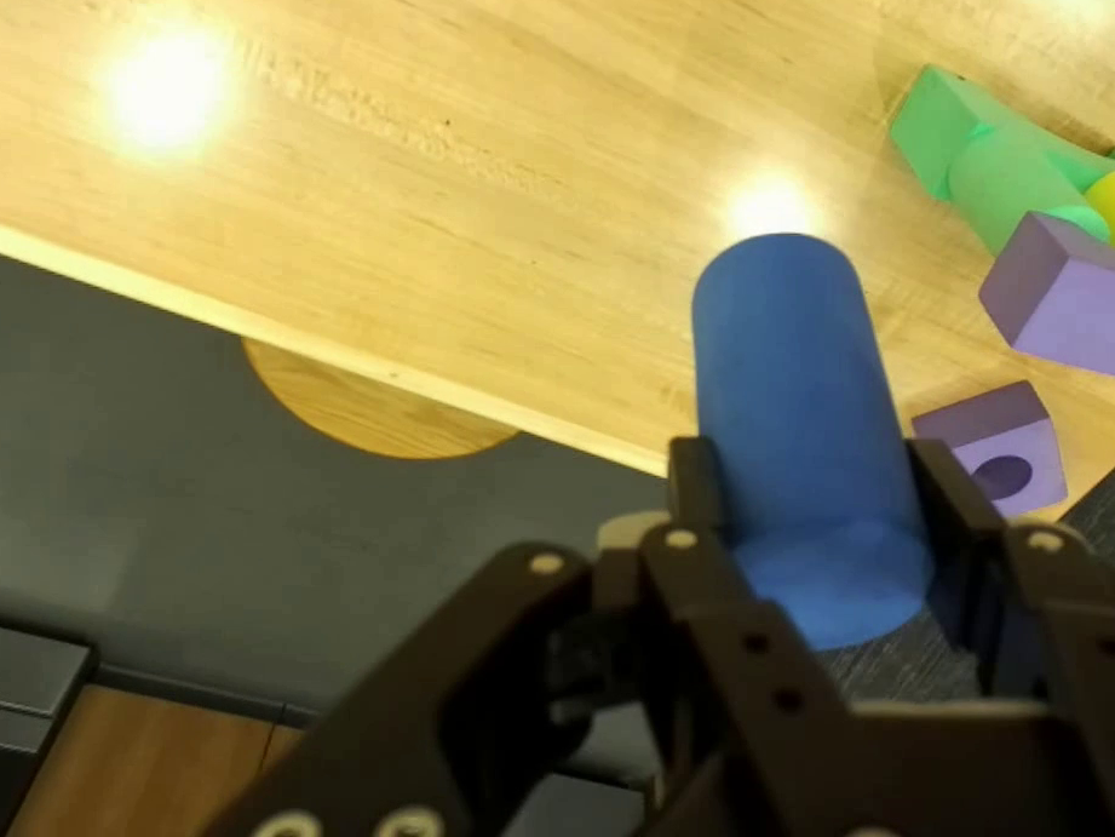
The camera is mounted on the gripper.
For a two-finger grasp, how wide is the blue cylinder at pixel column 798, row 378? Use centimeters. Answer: Approx. 3.6 centimeters.
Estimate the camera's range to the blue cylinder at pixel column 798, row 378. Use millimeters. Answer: Approx. 163 millimeters.
